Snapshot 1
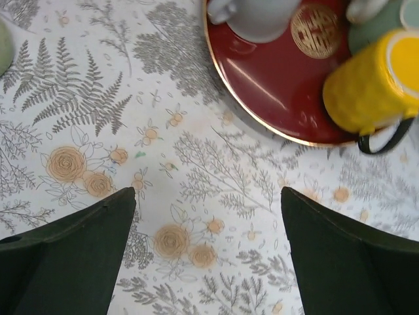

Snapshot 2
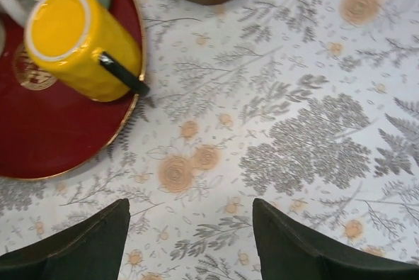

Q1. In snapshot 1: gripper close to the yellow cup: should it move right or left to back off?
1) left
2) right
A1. 1)

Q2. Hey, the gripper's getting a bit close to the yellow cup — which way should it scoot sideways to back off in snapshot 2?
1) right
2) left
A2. 1)

